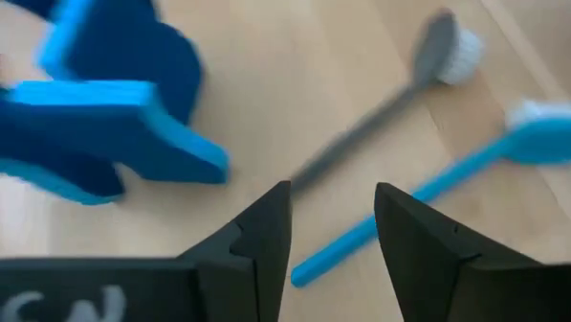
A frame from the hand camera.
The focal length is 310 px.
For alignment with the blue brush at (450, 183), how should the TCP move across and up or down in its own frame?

right 3.1 inches, down 1.3 inches

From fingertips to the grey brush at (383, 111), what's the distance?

4.9 inches

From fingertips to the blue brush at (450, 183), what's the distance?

4.5 inches

